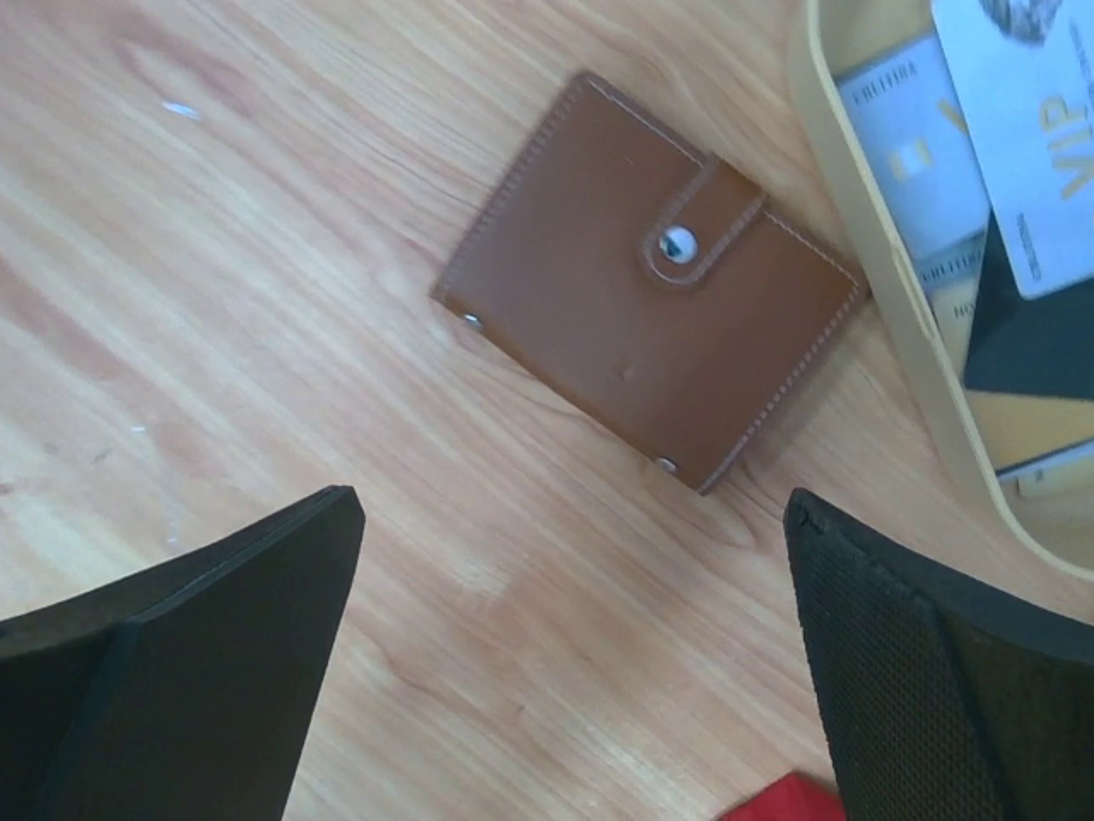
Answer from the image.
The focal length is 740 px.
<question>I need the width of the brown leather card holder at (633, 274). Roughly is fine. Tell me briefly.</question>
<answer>In reality, the brown leather card holder at (633, 274) is 10 cm wide.</answer>
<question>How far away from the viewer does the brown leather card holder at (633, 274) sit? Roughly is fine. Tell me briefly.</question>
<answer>The distance between the lens and the brown leather card holder at (633, 274) is 21 cm.</answer>
